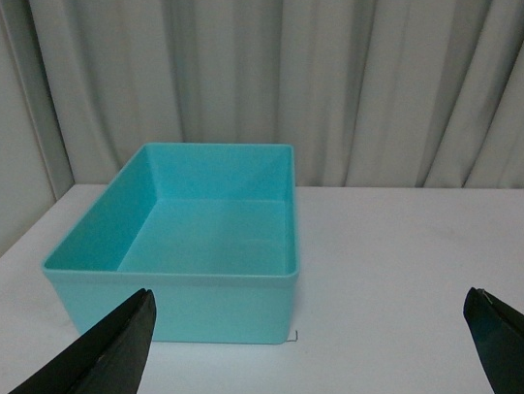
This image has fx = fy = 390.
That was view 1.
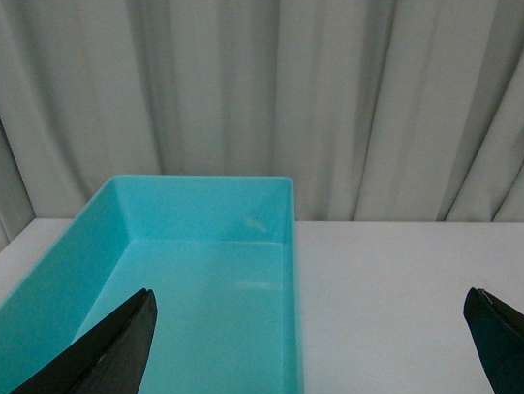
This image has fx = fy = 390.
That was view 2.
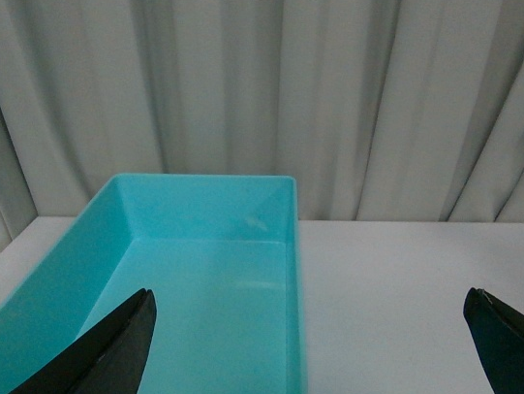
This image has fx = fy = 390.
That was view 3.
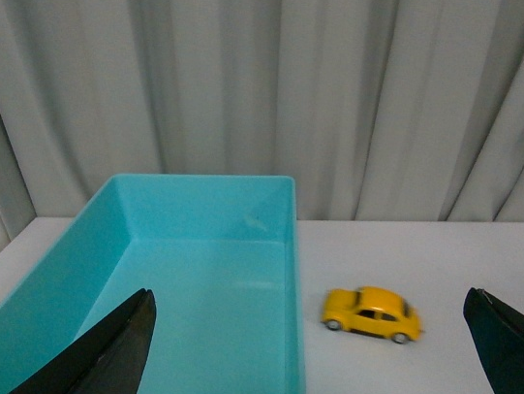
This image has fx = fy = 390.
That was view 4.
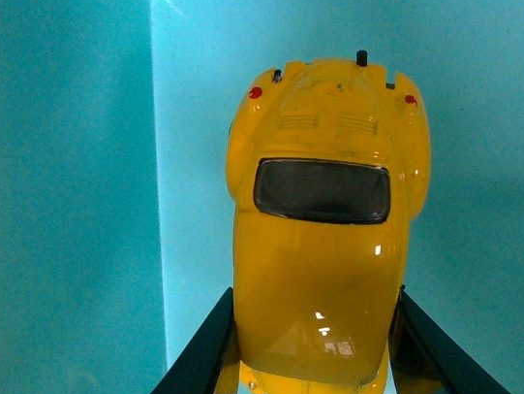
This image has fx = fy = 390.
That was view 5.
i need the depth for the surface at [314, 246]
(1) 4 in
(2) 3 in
(2) 3 in
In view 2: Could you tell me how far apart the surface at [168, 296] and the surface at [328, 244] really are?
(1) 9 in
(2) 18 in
(1) 9 in
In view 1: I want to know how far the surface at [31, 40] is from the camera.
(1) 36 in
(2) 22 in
(2) 22 in
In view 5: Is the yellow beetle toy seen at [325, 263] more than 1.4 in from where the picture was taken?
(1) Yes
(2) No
(1) Yes
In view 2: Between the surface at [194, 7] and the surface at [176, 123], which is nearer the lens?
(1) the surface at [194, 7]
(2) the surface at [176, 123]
(1) the surface at [194, 7]
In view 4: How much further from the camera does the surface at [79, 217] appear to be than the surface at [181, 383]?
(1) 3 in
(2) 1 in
(1) 3 in
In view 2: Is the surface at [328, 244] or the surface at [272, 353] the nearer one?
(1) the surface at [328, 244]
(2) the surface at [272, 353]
(2) the surface at [272, 353]
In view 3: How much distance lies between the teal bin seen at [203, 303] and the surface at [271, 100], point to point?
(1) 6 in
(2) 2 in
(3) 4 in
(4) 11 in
(4) 11 in
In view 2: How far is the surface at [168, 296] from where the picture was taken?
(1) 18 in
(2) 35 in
(1) 18 in
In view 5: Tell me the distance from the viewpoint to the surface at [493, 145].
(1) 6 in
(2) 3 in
(1) 6 in
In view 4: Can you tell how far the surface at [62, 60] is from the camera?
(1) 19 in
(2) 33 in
(1) 19 in
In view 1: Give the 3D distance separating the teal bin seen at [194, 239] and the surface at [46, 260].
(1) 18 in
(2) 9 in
(2) 9 in
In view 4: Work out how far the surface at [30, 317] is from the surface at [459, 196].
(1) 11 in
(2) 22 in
(2) 22 in
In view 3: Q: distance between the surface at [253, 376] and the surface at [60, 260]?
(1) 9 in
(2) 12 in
(1) 9 in
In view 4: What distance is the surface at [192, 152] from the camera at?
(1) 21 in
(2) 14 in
(1) 21 in
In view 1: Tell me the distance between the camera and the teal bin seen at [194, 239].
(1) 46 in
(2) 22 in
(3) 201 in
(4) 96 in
(2) 22 in
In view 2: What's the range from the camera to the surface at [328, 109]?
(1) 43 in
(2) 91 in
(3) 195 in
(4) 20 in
(4) 20 in
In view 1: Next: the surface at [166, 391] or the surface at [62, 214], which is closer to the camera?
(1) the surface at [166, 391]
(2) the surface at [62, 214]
(1) the surface at [166, 391]
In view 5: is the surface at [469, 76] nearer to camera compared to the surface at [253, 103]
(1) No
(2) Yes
(1) No
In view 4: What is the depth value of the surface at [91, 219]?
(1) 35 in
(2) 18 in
(2) 18 in
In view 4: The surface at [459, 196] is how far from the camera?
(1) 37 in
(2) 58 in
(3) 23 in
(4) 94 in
(3) 23 in
